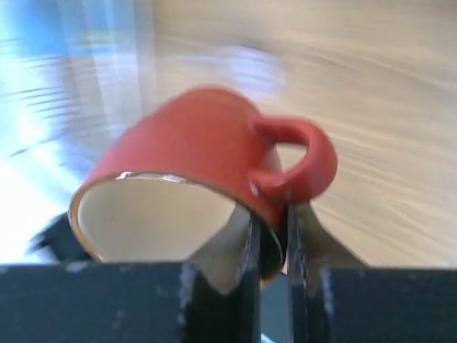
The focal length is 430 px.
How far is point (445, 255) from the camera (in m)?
0.33
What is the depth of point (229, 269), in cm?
8.7
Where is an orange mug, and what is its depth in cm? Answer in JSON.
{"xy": [196, 167], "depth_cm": 11.4}
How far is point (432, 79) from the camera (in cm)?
30.1
